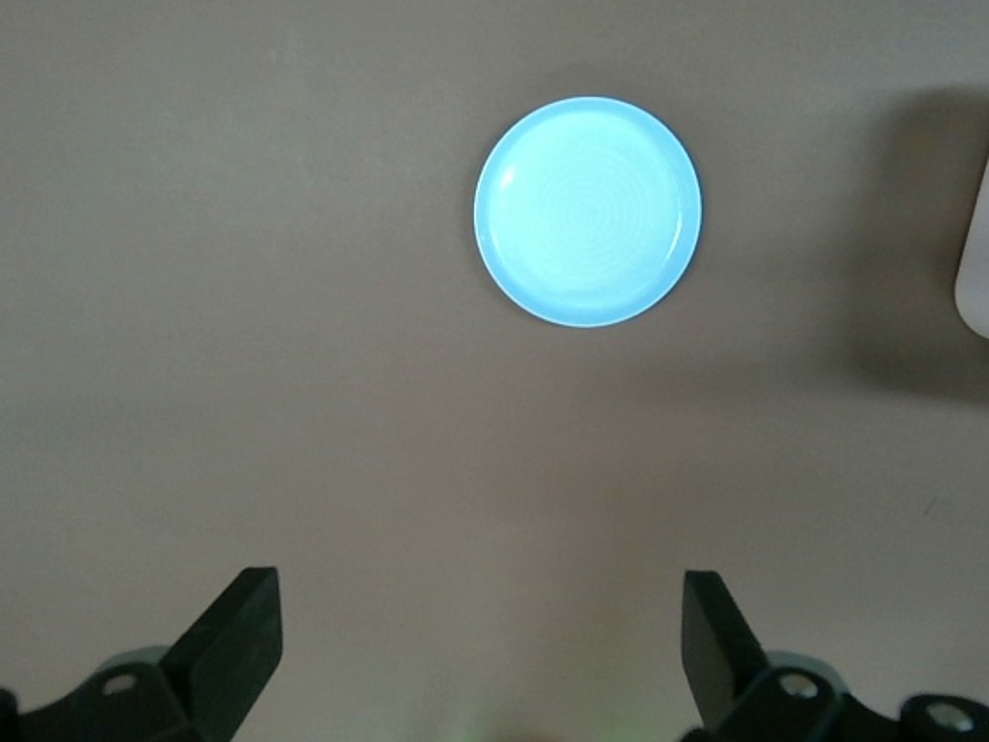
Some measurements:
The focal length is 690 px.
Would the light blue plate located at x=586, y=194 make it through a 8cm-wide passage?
No.
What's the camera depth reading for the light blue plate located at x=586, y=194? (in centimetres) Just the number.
57.0
